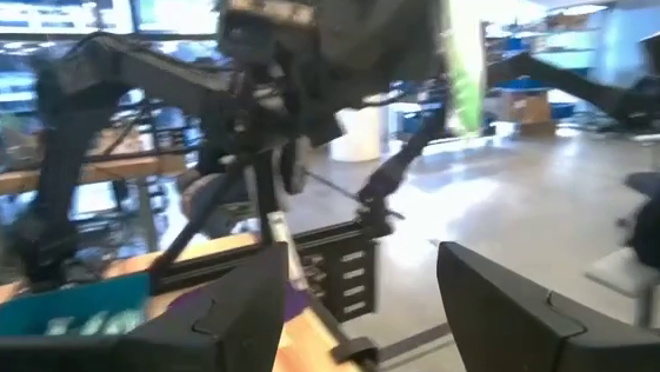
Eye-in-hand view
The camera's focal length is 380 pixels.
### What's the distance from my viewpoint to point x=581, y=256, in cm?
246.9 cm

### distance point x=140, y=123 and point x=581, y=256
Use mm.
2853 mm

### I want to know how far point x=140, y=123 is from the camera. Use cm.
211.6 cm

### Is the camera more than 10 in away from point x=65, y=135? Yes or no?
yes

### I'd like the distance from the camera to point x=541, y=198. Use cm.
357.1 cm

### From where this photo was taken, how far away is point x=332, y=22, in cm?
21.3 cm

